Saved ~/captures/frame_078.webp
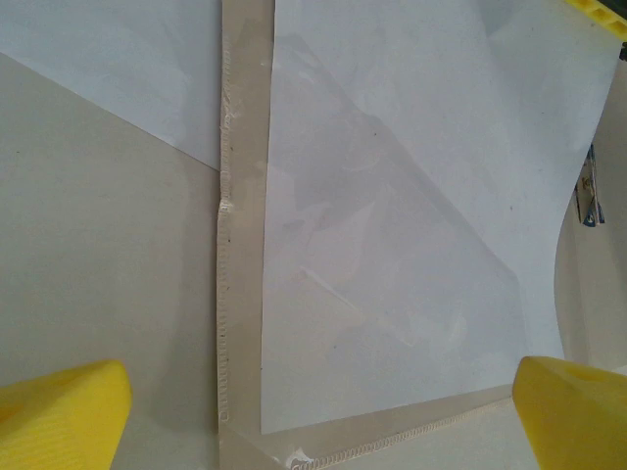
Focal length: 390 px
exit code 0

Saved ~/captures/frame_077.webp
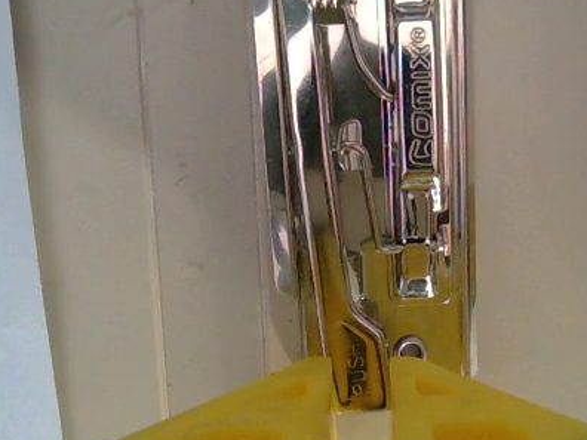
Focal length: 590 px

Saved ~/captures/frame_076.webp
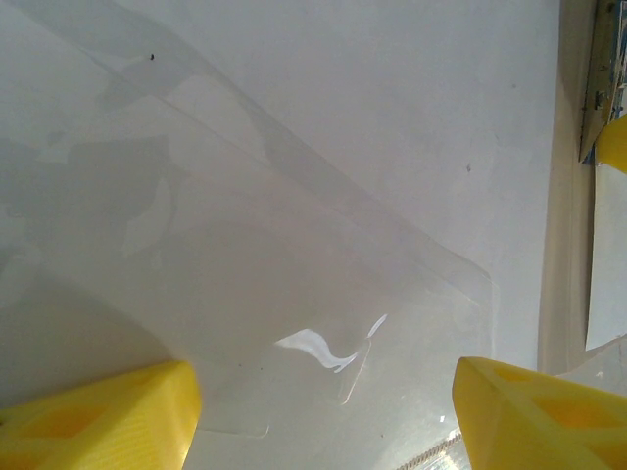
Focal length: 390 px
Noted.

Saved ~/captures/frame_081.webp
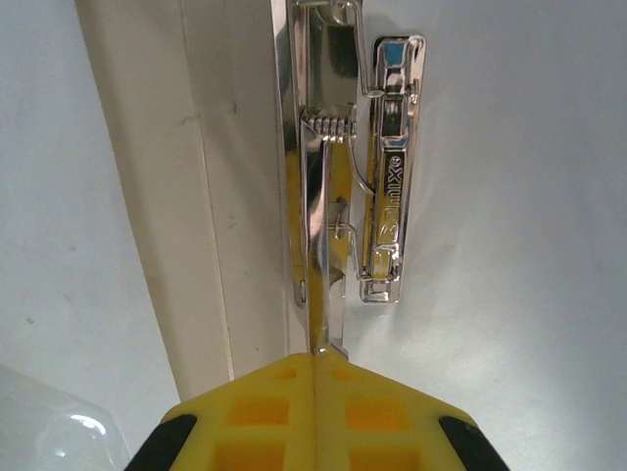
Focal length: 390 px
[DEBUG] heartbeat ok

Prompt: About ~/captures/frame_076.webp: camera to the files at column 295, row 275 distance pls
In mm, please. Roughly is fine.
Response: 104

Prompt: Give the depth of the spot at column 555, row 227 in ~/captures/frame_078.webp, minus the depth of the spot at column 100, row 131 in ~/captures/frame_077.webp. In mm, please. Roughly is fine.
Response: 155

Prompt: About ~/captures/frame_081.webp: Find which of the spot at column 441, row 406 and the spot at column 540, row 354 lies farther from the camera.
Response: spot at column 540, row 354

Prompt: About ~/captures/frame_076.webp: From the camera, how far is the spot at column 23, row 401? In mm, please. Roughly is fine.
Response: 74

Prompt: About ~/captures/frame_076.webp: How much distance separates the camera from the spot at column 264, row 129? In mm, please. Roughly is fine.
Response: 94

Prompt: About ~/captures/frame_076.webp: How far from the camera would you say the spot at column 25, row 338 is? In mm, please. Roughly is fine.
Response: 73

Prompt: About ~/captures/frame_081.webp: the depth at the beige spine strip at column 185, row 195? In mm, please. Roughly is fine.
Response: 105

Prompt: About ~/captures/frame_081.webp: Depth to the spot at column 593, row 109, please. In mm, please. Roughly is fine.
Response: 90

